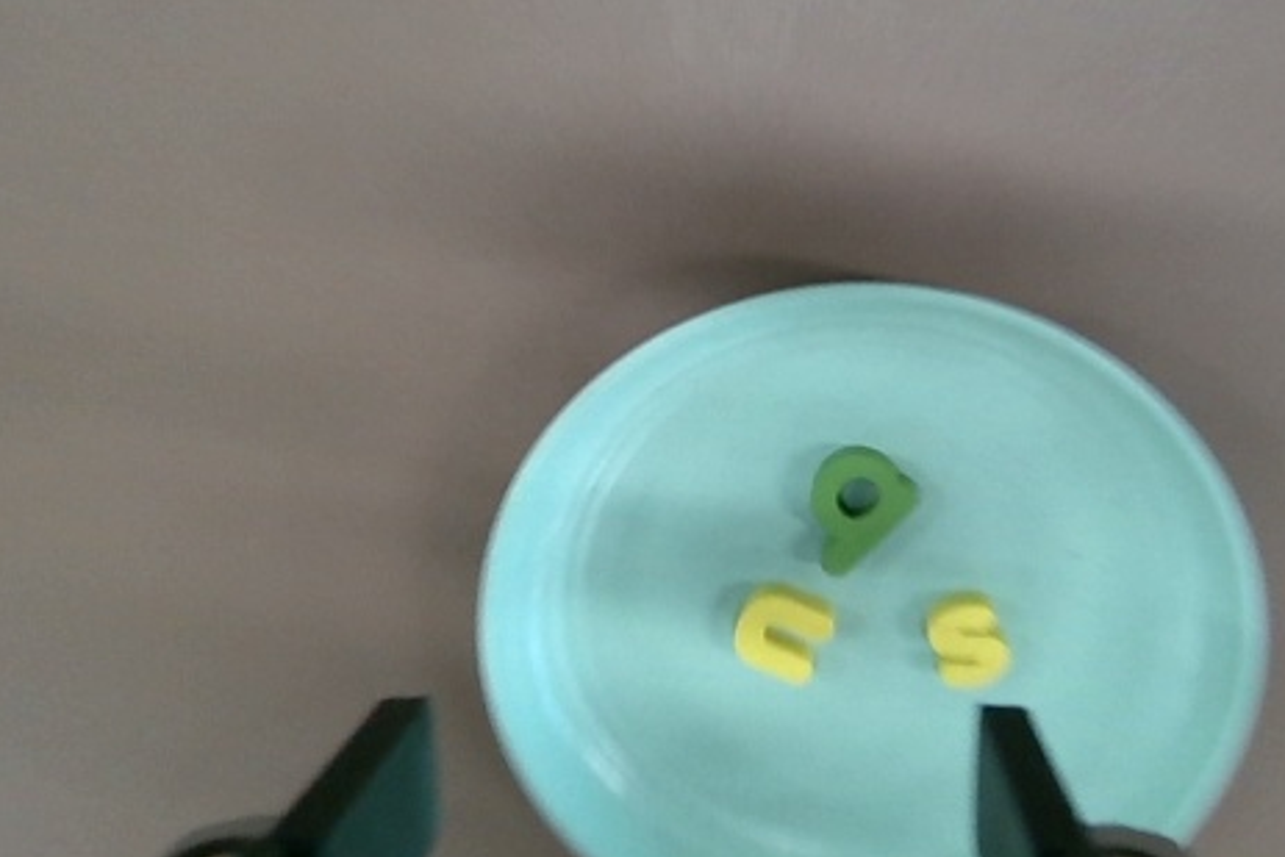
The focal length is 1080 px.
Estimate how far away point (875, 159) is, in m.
0.262
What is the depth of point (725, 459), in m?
0.281
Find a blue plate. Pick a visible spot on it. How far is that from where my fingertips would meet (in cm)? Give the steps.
Where the fingertips would meet: pixel (713, 744), depth ~ 16.4 cm
Blue plate: pixel (792, 822), depth ~ 31.1 cm
Forward = object depth - fingertip depth = 31.1 - 16.4 = 14.7 cm
Right of the fingertips ~ 1.3 cm
Down from the fingertips ~ 7.6 cm
Total distance = sqrt(forward**2 + right**2 + down**2) = sqrt(14.7**2 + 1.3**2 + 7.6**2) = 16.6 cm
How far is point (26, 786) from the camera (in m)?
0.328
